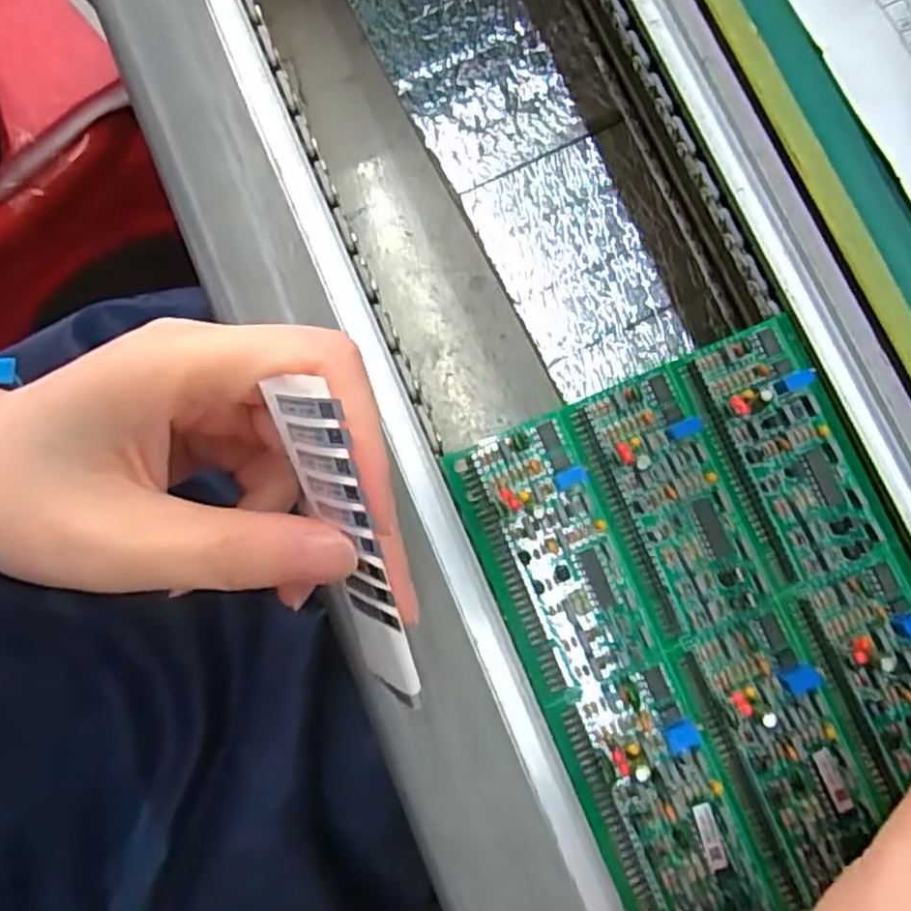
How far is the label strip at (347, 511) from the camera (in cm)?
17.0
